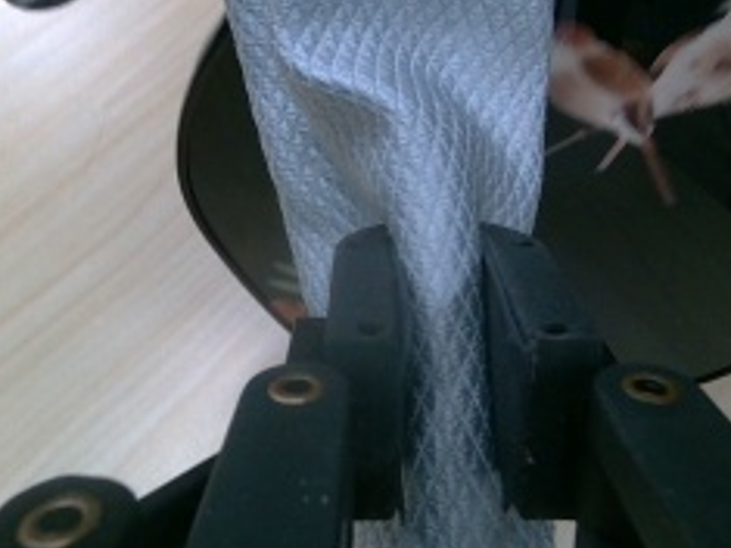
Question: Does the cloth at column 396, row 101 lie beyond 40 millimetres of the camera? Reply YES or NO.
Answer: YES

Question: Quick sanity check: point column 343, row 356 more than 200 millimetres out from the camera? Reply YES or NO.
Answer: NO

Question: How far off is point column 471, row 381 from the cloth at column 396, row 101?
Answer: Approx. 38 millimetres

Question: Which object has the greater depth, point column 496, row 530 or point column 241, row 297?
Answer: Point column 241, row 297

